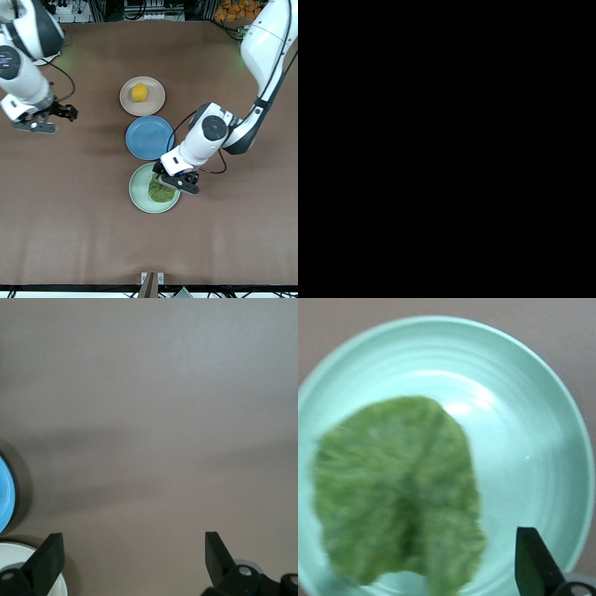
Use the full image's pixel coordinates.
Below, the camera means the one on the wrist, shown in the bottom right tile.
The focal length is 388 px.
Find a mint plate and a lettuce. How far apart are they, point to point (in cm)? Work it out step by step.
Mint plate: at (548, 453), depth ≈ 27.2 cm
Lettuce: at (398, 490), depth ≈ 23.2 cm
Difference across the image ≈ 10.4 cm
Depth difference = 27.2 - 23.2 = 4.0 cm
Distance = sqrt(difference across the image^2 + depth difference^2) = sqrt(10.4^2 + 4.0^2) = 11.1 cm
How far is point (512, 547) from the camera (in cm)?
25.6
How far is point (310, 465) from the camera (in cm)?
23.0
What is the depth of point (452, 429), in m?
0.249
